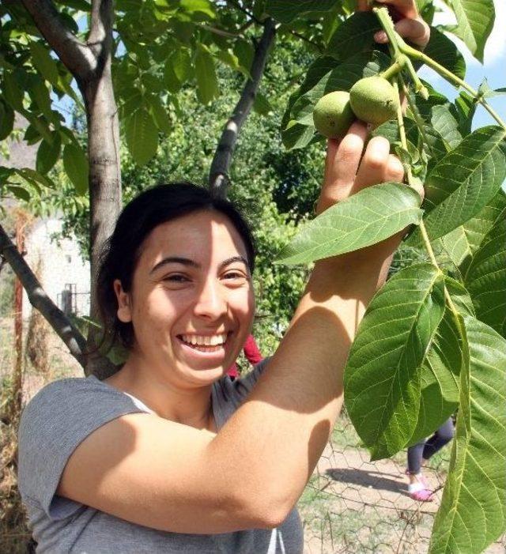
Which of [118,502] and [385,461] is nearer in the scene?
[118,502]

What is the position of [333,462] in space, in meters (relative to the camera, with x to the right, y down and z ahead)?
(0.65, 1.51, 5.45)

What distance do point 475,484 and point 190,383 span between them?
63 cm

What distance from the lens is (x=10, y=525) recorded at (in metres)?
3.61

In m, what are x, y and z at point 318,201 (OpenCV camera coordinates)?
(0.10, -0.11, 0.98)

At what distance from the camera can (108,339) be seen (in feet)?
5.03

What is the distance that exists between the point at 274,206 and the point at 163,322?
8203mm

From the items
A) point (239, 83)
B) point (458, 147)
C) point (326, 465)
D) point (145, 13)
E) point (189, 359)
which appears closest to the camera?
point (458, 147)

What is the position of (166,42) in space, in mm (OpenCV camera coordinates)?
(-290, -788, 2244)

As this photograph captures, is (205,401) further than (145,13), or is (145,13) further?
(145,13)

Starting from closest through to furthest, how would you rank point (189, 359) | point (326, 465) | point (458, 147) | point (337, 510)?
point (458, 147), point (189, 359), point (337, 510), point (326, 465)

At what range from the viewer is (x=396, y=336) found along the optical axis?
74 cm

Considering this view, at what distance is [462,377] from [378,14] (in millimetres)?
571

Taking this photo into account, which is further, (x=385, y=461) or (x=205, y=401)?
(x=385, y=461)

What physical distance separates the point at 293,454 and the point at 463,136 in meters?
0.56

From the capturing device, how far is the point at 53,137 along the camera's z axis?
7.55 ft

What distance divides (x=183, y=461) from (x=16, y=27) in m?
1.83

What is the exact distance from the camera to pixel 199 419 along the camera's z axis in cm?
137

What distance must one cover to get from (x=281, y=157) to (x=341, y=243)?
435 inches

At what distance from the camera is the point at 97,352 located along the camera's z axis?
1626 mm

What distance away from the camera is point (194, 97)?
35.2ft

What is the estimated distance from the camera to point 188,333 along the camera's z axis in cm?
117

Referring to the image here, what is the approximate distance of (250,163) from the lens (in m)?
10.7
